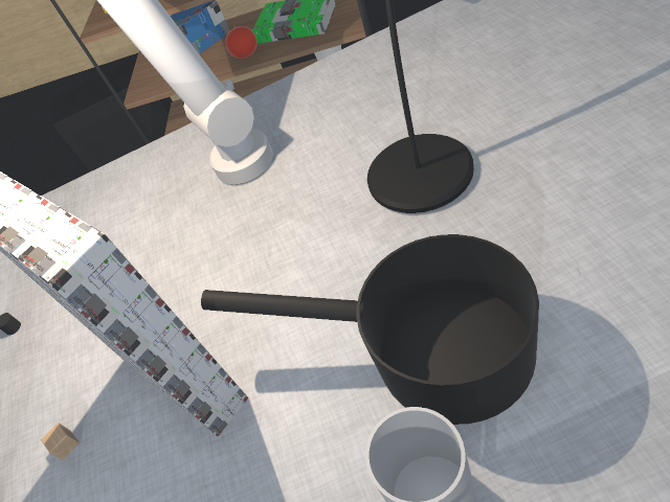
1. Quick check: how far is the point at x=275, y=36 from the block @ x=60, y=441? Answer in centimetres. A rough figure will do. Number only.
107
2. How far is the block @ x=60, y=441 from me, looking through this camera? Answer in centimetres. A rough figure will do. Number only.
65
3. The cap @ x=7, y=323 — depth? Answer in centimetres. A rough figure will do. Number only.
81
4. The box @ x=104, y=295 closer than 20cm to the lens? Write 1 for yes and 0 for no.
0
